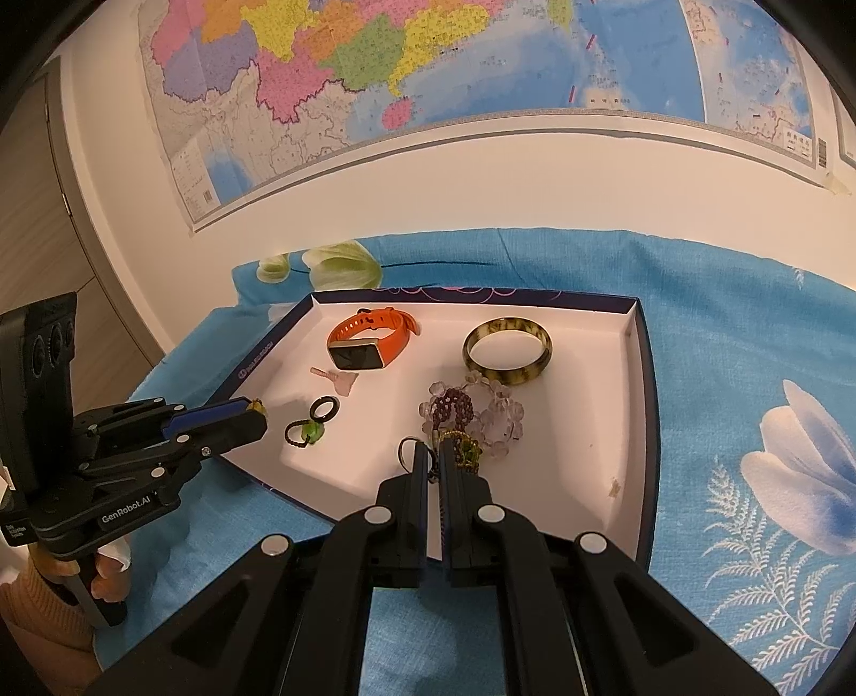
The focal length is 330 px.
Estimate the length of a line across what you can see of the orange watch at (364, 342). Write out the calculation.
True size ~ 7.0 cm
Edge pixels: (334, 364), (407, 313)
Apparent size = sqrt((407 - 334)**2 + (364 - 313)**2) = 89 px
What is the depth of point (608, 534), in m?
0.120
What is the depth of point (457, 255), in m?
0.303
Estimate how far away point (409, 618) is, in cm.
11.6
